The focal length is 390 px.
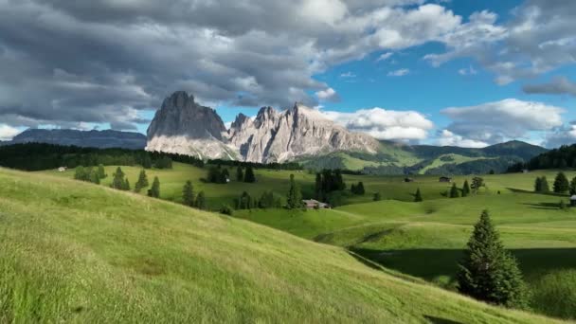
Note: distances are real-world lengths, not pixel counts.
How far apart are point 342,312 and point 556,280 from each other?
45.0 metres

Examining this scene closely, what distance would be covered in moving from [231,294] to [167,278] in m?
2.48

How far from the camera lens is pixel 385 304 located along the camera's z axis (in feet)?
66.2

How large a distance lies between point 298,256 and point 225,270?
49.4 feet

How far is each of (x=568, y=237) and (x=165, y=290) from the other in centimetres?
7866

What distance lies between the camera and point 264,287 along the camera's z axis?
15758 millimetres

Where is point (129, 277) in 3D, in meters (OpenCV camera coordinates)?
(-5.30, 3.84, 12.88)

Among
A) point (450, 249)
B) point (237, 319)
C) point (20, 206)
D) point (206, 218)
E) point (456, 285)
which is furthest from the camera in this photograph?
point (450, 249)

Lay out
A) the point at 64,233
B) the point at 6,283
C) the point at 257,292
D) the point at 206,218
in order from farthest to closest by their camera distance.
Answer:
the point at 206,218
the point at 64,233
the point at 257,292
the point at 6,283

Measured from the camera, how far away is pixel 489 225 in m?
46.0

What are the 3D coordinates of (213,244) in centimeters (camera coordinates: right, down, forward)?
(-450, 502, 2336)

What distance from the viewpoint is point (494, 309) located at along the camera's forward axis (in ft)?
85.9

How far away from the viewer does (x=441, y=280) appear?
5441 centimetres

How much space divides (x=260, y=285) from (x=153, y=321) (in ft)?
26.1

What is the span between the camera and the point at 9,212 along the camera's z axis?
1897 cm

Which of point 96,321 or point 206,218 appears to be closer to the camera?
point 96,321

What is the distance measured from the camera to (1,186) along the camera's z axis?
30.0 m

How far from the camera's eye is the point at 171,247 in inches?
762

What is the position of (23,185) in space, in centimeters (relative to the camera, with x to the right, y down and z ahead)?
(-2177, 191, 3172)

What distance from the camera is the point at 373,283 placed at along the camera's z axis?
953 inches

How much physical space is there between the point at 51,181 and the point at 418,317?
3285cm

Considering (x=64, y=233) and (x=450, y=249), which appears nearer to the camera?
(x=64, y=233)

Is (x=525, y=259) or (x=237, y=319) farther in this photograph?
(x=525, y=259)
